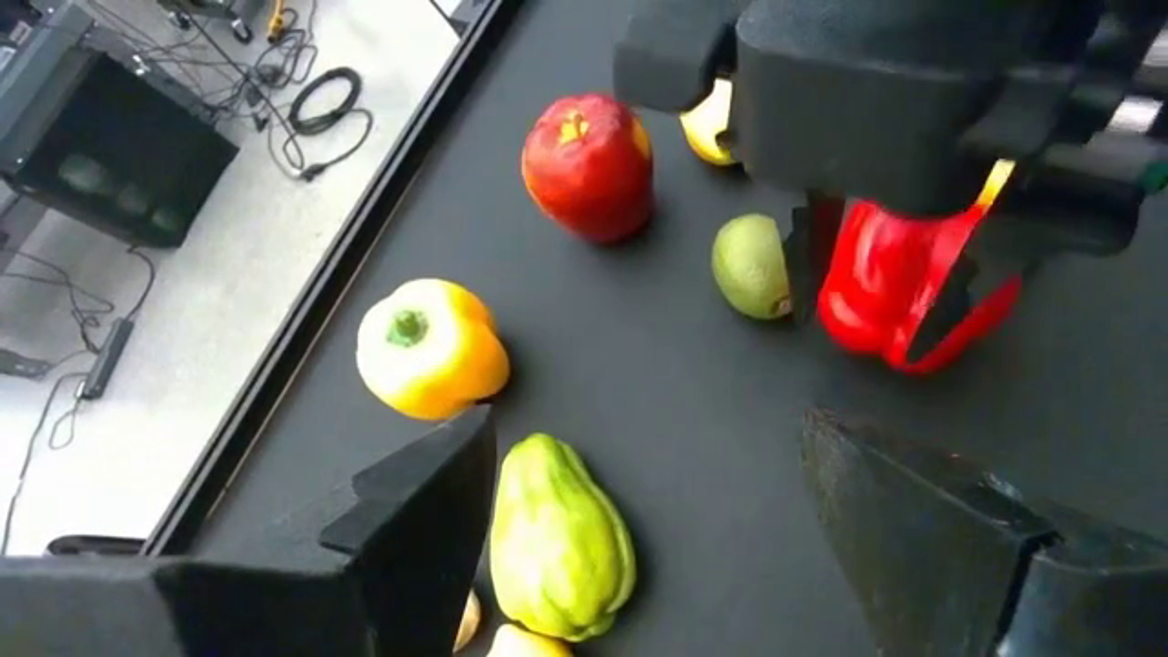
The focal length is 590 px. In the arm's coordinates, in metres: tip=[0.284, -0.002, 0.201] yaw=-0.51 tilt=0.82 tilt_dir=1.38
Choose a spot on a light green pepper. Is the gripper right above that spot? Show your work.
Light green pepper: at (553, 541)
Where the gripper would land: (746, 536)
Offset right in the image: about -0.084 m
Offset up in the image: about -0.004 m
Image right, in the arm's axes = (cos(yaw), sin(yaw)) = (cos(-0.51), sin(-0.51)) = (0.873, -0.488)
Image up, in the arm's axes = (-sin(yaw), cos(yaw)) = (0.488, 0.873)
Move = offset right * image right + offset up * image up = -0.084 * (0.873, -0.488) + (-0.004) * (0.488, 0.873) = (-0.075, 0.037) m
Goal = tip + move = (0.284, -0.002) + (-0.075, 0.037) = (0.209, 0.035) m
Distance to move = sqrt((-0.075)^2 + 0.037^2) = 0.084 m
Lined up (within 0.02 m)? 0.084 >= 0.02, so no
